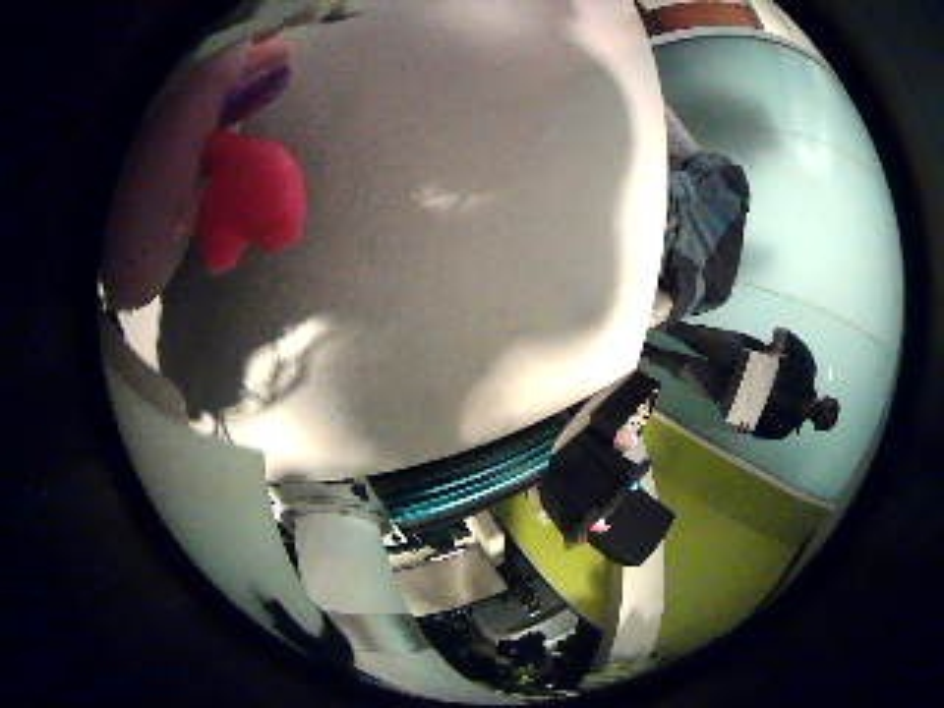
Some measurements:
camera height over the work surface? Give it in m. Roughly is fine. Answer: It's 0.10m up.
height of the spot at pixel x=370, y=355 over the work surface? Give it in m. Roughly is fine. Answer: Its height is 0.00m.
